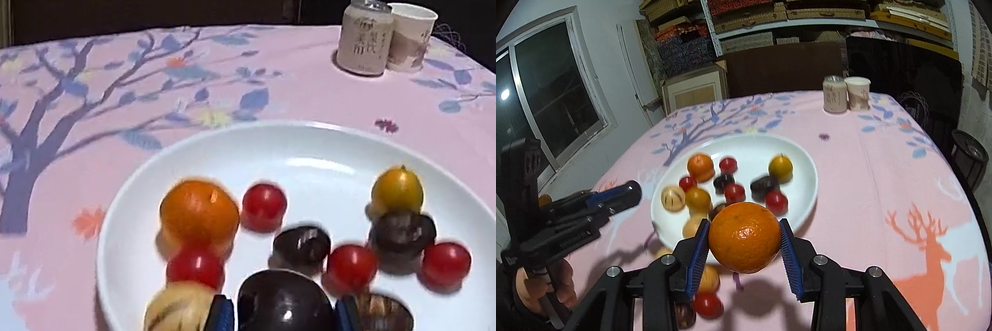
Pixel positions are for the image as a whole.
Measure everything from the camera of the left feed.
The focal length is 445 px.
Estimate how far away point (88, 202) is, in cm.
30.4
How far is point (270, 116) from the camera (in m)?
0.437
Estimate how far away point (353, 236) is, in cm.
30.1
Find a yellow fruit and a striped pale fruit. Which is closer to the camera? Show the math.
Yellow fruit: at (398, 189), depth ≈ 29.6 cm
Striped pale fruit: at (178, 319), depth ≈ 19.2 cm
Comparison: 19.2 < 29.6
Closer to the camera: striped pale fruit
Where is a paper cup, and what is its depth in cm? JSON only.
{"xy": [412, 37], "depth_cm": 54.1}
